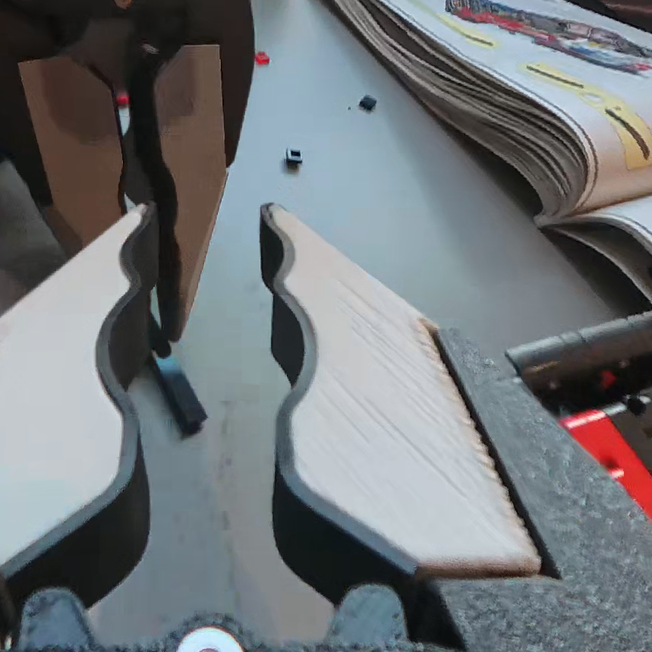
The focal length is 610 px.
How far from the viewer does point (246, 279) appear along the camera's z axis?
9.86 inches

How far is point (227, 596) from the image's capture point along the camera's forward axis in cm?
18.2

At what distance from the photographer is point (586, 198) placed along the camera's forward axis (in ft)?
1.030

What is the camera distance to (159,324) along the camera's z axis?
0.212 meters

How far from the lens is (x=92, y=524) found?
66mm

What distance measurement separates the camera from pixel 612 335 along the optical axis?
0.229 metres

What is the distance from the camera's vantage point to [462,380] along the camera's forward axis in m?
0.093

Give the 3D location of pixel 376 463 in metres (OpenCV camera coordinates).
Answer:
(0.005, 0.016, 0.079)

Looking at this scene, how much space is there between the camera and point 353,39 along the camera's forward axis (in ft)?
1.287

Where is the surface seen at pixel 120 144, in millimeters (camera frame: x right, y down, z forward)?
(-63, -55, 171)

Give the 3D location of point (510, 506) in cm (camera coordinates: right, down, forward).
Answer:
(2.0, 2.0, 7.7)

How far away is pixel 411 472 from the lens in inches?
3.09
